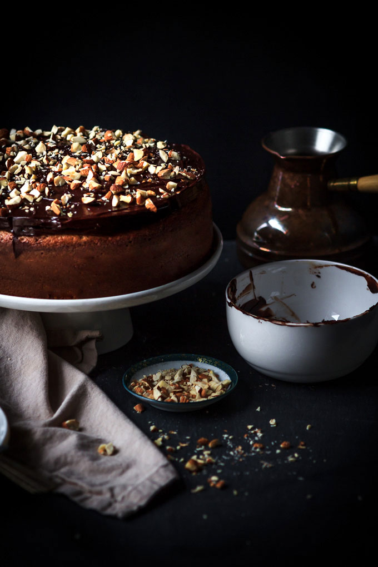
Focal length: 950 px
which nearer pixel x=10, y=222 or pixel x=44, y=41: Pixel x=10, y=222
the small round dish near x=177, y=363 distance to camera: 32.0 inches
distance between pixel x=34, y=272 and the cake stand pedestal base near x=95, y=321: 3.5 inches
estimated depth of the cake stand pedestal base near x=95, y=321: 33.3 inches
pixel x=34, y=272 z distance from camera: 30.7 inches
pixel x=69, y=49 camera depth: 39.0 inches
